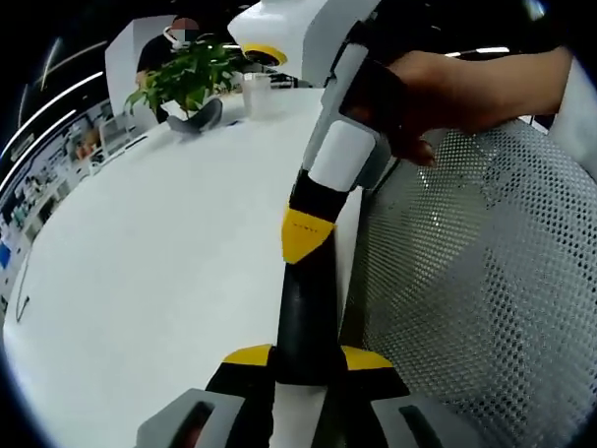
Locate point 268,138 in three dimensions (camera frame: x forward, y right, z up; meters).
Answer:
(0.403, -0.062, 0.177)

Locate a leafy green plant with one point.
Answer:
(186,73)

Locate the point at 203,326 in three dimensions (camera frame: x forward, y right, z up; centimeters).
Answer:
(13.0, -7.3, -7.4)

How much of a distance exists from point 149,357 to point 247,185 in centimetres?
22.6

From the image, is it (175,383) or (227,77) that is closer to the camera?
(175,383)

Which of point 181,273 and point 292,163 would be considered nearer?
point 181,273

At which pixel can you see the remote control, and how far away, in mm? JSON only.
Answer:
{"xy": [304, 324], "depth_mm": 108}

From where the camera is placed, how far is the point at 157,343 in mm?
117

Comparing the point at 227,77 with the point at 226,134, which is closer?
the point at 226,134

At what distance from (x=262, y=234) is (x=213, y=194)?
0.362 feet

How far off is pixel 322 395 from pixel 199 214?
222 millimetres

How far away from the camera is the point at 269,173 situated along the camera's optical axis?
0.286m

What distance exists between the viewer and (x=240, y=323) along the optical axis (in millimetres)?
133

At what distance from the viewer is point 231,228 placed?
8.14 inches

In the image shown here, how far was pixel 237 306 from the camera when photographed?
0.468 feet

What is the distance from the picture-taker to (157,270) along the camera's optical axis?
171 mm

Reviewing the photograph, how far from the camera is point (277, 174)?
28.1 centimetres

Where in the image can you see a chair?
(476, 285)

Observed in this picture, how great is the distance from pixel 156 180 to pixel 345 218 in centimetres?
34.3

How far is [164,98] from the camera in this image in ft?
1.453
